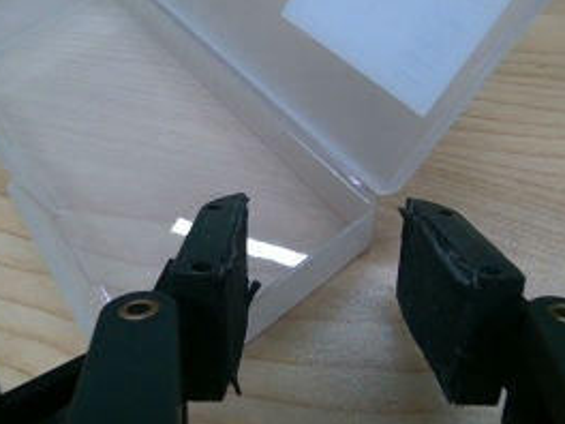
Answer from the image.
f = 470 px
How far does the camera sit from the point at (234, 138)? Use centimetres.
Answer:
Approximately 15.1 centimetres.
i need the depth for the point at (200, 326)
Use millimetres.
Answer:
Approximately 74 millimetres.
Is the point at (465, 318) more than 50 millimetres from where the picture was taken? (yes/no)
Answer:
Yes.
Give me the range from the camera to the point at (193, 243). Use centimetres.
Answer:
Approximately 8.2 centimetres.
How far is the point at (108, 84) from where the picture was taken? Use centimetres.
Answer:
Approximately 17.4 centimetres.
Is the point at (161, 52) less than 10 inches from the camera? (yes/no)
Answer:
Yes.
